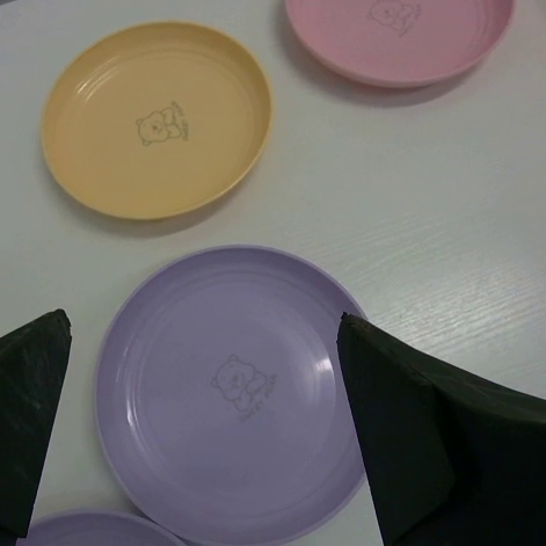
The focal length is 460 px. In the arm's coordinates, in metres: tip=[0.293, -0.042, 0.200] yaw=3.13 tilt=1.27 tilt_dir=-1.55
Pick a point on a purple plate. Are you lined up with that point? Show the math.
Purple plate: pixel (234, 390)
Going straight down, the gripper lands at: (244, 396)
Error right in the image ≈ -0.007 m
Error up in the image ≈ 0.004 m
Image right, in the arm's axes = (cos(yaw), sin(yaw)) = (cos(3.13), sin(3.13)) = (-1.000, 0.012)
Image up, in the arm's axes = (-sin(yaw), cos(yaw)) = (-0.012, -1.000)
Move = error right × image right + error up × image up = -0.007 × (-1.000, 0.012) + 0.004 × (-0.012, -1.000) = (0.007, -0.004) m
Goal = tip + move = (0.293, -0.042) + (0.007, -0.004) = (0.300, -0.046) m
Distance to move = √(0.007² + (-0.004)²) = 0.008 m
Lined up (within 0.02 m)? 0.008 < 0.02, so yes
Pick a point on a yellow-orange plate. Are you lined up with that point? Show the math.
Yellow-orange plate: pixel (155, 119)
Going straight down, the gripper lands at: (244, 396)
Error right in the image ≈ -0.072 m
Error up in the image ≈ 0.236 m
Image right, in the arm's axes = (cos(yaw), sin(yaw)) = (cos(3.13), sin(3.13)) = (-1.000, 0.012)
Image up, in the arm's axes = (-sin(yaw), cos(yaw)) = (-0.012, -1.000)
Move = error right × image right + error up × image up = -0.072 × (-1.000, 0.012) + 0.236 × (-0.012, -1.000) = (0.069, -0.237) m
Goal = tip + move = (0.293, -0.042) + (0.069, -0.237) = (0.362, -0.279) m
Distance to move = √(0.069² + (-0.237)²) = 0.247 m
Lined up (within 0.02 m)? 0.247 ≥ 0.02, so no
